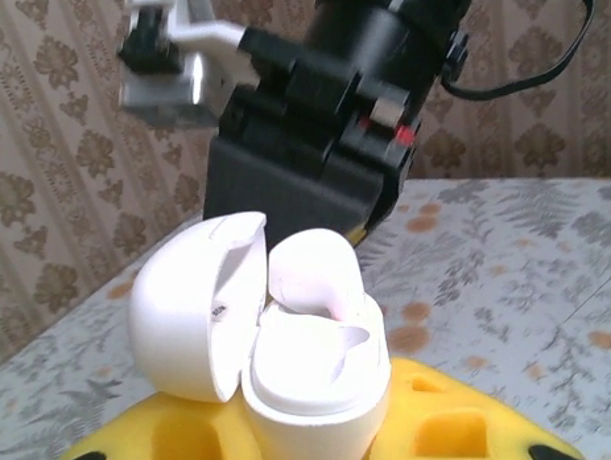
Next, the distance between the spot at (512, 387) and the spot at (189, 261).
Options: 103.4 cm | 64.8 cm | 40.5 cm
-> 40.5 cm
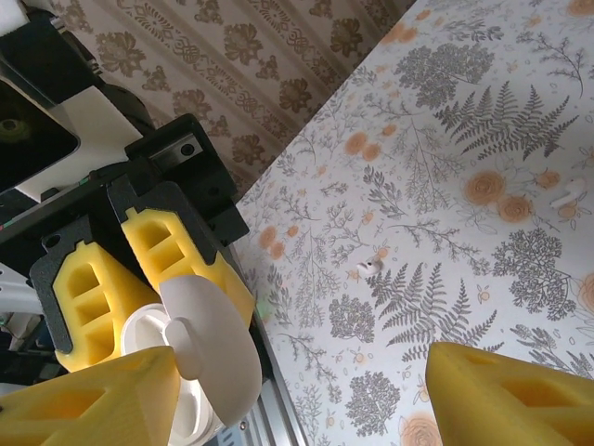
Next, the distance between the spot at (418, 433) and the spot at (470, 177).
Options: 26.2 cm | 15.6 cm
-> 26.2 cm
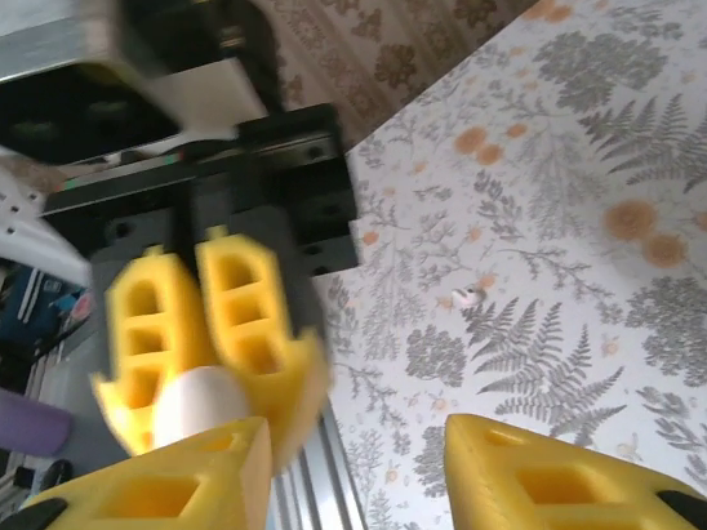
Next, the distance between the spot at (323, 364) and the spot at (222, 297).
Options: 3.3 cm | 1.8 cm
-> 3.3 cm
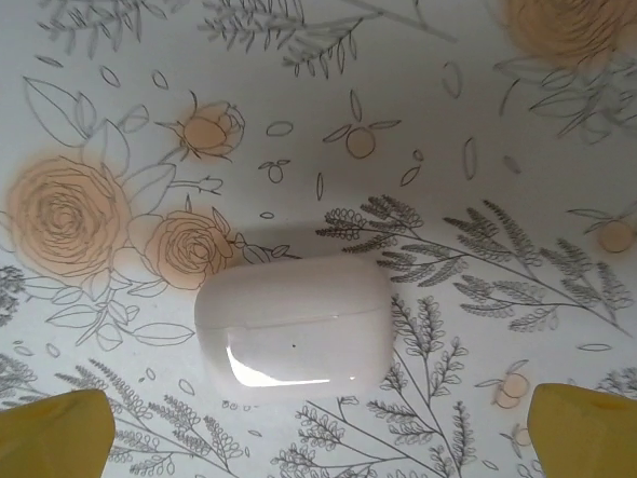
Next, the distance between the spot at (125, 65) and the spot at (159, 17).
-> 1.8 cm
